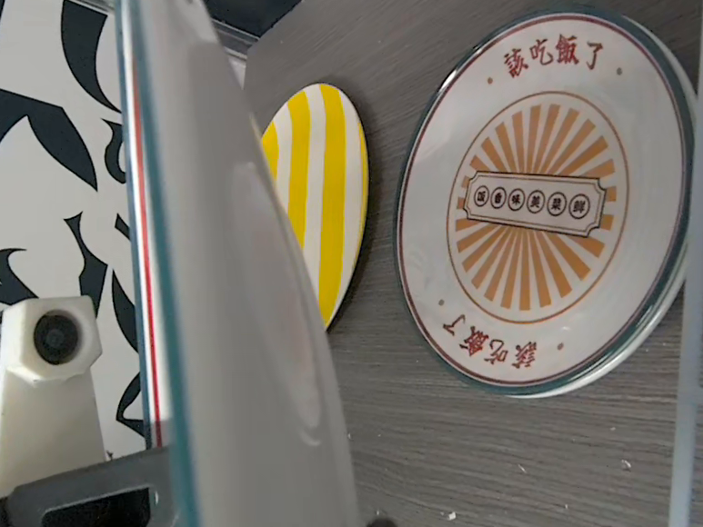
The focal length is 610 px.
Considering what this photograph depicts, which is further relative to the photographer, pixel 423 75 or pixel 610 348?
pixel 423 75

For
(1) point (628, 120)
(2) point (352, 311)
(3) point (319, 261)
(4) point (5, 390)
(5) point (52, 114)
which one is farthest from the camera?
(5) point (52, 114)

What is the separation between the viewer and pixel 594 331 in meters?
0.302

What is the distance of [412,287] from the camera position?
16.22 inches

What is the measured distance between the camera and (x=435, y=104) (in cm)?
41.6

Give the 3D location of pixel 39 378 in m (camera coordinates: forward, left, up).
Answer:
(0.250, 0.127, -0.042)

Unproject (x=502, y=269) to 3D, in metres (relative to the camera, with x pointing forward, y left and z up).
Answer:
(0.368, -0.089, -0.002)

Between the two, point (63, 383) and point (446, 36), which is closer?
point (63, 383)

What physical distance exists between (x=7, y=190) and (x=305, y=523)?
734 mm

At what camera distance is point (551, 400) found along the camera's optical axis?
34.4 centimetres

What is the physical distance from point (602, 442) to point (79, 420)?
245 mm

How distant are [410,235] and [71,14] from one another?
56.8cm

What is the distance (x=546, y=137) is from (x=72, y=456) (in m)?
0.285

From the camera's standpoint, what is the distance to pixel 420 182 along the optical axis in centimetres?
42.4

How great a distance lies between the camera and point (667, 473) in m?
0.285

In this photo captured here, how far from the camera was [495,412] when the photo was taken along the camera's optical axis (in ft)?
1.235

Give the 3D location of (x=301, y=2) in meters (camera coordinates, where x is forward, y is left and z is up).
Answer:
(0.756, 0.066, 0.314)

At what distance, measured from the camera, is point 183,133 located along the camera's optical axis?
0.069m

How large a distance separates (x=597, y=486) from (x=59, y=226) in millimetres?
630

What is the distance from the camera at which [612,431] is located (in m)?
0.311

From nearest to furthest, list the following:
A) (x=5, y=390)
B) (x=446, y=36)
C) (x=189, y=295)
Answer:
(x=189, y=295) → (x=5, y=390) → (x=446, y=36)

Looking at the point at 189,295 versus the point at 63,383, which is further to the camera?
the point at 63,383

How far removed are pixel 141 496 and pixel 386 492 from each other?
0.834ft
